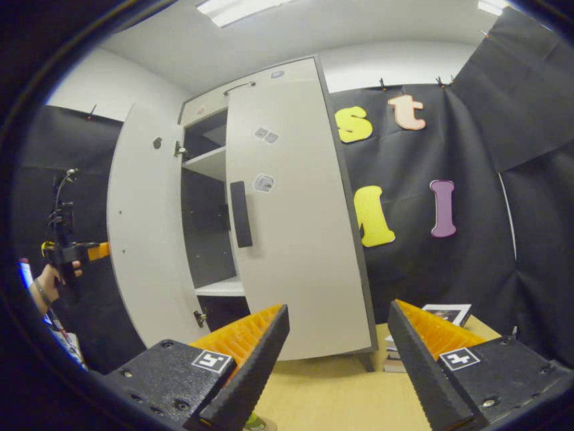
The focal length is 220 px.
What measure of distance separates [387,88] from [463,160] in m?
0.66

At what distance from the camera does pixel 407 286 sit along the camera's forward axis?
841 mm

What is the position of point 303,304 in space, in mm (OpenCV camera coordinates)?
(29, 233, 457)

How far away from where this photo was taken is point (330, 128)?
0.47 meters

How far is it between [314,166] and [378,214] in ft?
1.87

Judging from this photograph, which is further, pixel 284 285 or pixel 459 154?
pixel 459 154

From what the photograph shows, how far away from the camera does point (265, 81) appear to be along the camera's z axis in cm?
56.3

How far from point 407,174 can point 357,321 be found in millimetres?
784

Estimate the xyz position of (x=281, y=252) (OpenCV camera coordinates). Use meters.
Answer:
(-0.014, 0.093, 0.476)

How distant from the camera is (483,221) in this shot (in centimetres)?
69.2

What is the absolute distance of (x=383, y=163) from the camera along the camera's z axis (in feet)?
3.04

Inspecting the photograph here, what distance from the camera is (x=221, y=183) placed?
34.53 inches

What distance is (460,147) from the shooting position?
75.0 centimetres

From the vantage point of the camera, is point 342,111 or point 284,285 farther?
point 342,111

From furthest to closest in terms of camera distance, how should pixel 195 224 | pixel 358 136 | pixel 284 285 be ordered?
pixel 358 136, pixel 195 224, pixel 284 285

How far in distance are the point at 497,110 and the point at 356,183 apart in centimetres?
85.1

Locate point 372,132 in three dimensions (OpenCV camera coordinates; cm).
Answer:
(41.7, -49.1, 97.0)

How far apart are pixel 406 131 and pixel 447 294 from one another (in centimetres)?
96.3

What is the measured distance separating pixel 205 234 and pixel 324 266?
0.47m

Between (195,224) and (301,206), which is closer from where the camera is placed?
(301,206)

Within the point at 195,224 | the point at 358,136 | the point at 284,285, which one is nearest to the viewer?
the point at 284,285

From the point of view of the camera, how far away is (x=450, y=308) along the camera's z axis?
490 mm

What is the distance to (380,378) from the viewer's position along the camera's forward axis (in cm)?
39.2
